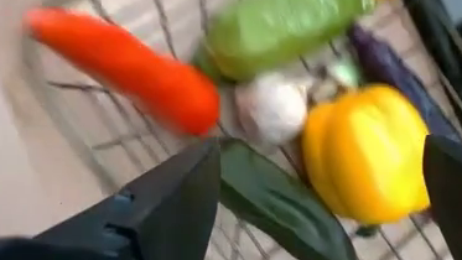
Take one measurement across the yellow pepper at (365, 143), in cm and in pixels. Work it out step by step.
True size ~ 8.0 cm
Endpoints: (365, 87), (365, 223)
Size in the image = 223 - 87 = 136 px
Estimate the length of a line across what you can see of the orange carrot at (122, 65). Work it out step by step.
True size ~ 2.4 cm
Endpoints: (110, 86), (138, 39)
Size in the image = sqrt((138 - 110)**2 + (86 - 39)**2) = 55 px
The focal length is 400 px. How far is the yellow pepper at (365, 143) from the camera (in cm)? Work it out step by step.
Distance = focal length * true size / size in the image = 400 * 8.0 / 136 = 23.5 cm
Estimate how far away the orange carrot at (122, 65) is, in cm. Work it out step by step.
Distance = focal length * true size / size in the image = 400 * 2.4 / 55 = 17.5 cm
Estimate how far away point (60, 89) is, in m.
0.253
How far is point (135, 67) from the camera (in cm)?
18.0
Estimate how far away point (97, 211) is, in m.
0.066
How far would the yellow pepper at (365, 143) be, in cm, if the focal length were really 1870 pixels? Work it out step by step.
Distance = focal length * true size / size in the image = 1870 * 8.0 / 136 = 110.0 cm
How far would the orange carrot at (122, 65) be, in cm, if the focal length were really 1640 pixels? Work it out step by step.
Distance = focal length * true size / size in the image = 1640 * 2.4 / 55 = 71.6 cm
